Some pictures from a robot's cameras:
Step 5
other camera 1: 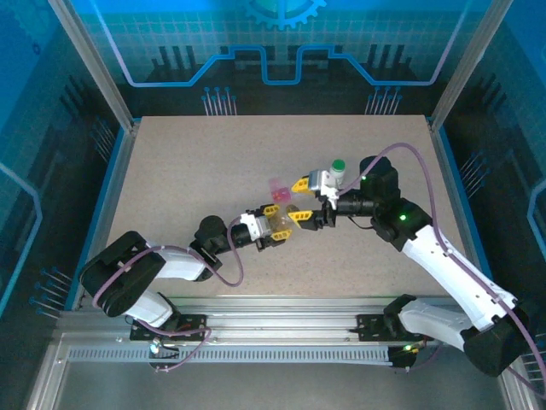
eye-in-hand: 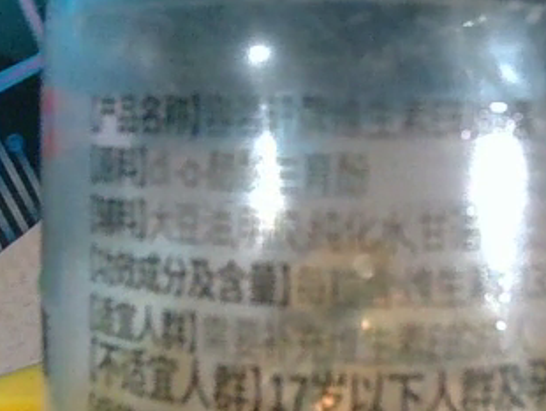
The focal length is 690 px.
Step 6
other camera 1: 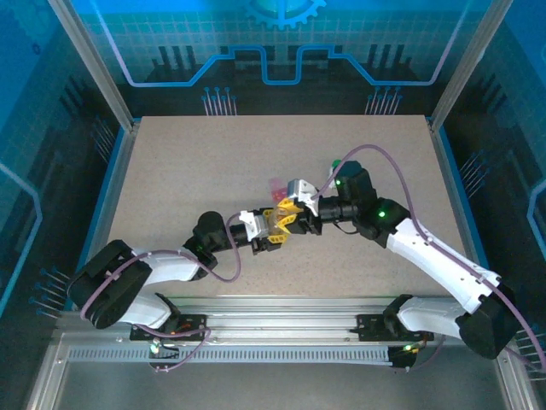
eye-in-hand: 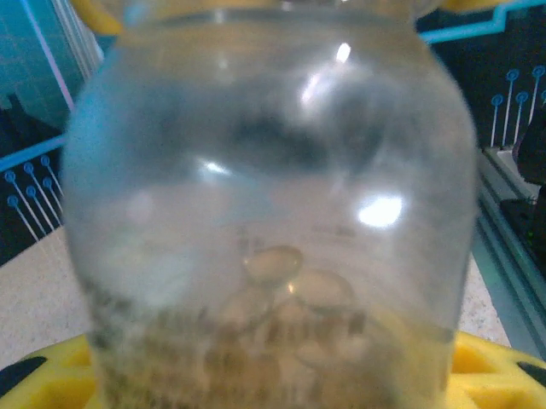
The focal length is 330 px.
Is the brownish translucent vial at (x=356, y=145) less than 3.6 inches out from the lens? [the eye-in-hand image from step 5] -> yes
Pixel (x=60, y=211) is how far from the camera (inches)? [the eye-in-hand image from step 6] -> 25.9
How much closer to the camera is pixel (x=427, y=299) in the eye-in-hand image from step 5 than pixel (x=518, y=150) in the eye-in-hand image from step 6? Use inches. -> 10.6
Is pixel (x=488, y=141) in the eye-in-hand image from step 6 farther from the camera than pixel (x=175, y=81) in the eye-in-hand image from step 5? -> yes
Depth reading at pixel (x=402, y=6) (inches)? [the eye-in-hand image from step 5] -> 1.9
